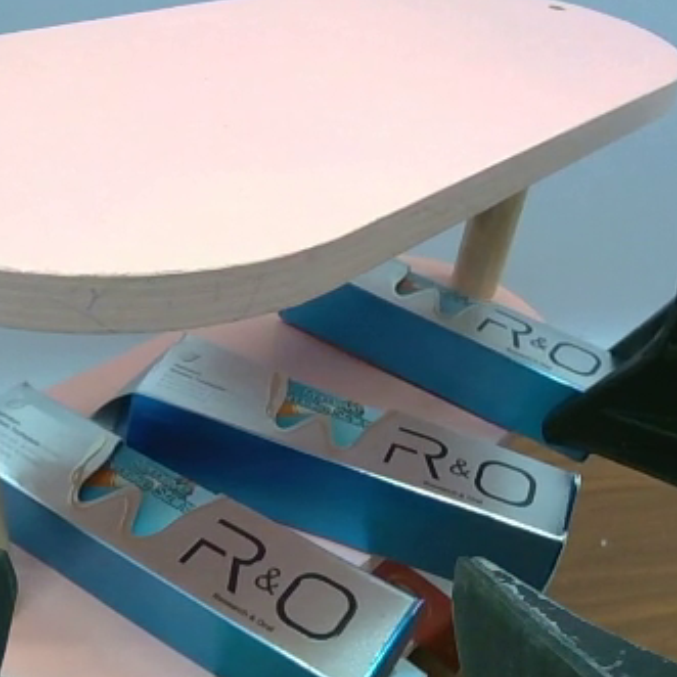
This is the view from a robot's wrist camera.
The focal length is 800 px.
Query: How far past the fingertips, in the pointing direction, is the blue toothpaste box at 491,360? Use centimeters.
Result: I'd say 21.0 centimeters.
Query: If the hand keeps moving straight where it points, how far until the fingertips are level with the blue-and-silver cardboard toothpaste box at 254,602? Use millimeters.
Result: Looks like 57 millimeters.
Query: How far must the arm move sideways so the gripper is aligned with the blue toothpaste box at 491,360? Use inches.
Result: 4.6 inches right or so.
